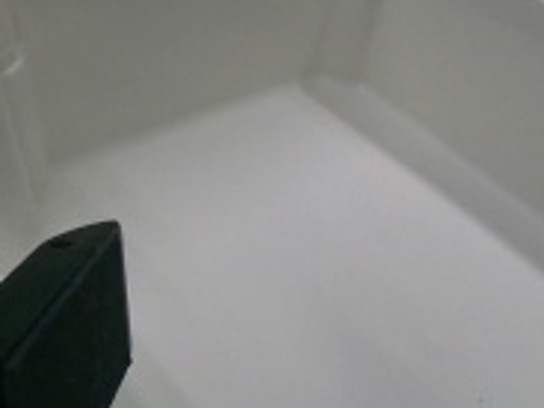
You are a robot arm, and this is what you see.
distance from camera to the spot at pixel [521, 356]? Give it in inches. 8.6 inches
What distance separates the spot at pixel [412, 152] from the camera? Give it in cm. 29.2 centimeters
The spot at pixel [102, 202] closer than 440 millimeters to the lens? Yep
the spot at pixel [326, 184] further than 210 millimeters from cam Yep
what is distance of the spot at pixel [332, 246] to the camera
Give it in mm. 241 millimeters
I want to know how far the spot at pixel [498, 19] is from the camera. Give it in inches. 10.1 inches
